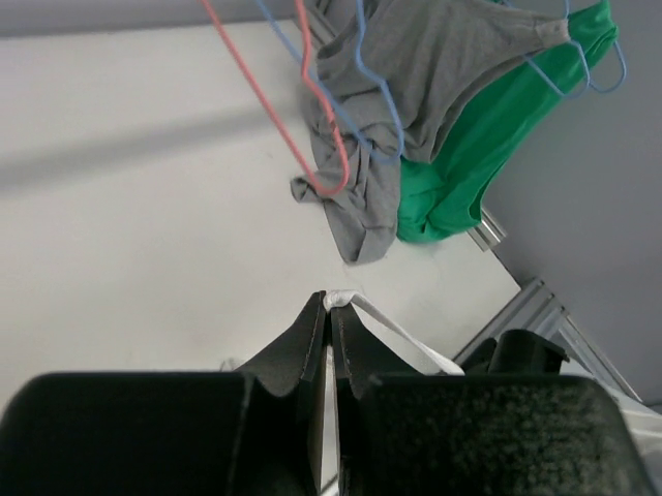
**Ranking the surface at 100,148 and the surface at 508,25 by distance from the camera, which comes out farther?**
The surface at 100,148

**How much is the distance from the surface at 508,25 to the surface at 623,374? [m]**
Around 0.650 m

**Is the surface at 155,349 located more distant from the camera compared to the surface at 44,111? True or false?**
False

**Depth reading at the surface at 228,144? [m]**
Around 0.617 m

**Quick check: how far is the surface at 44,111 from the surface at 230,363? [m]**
Around 0.404 m

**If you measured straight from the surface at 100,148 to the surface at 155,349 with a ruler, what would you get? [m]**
Around 0.280 m

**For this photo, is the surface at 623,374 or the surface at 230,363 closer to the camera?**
The surface at 230,363

